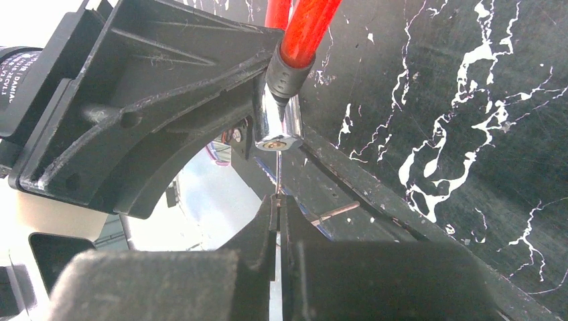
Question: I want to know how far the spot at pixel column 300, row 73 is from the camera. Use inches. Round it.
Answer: 4 inches

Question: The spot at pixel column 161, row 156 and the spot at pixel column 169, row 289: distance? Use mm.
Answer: 139 millimetres

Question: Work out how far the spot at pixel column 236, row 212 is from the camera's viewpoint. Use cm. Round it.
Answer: 53 centimetres

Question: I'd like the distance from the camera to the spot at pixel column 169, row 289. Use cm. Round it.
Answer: 3 centimetres

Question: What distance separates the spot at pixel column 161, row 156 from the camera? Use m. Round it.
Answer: 0.16 metres

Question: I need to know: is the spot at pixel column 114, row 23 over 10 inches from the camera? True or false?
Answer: False

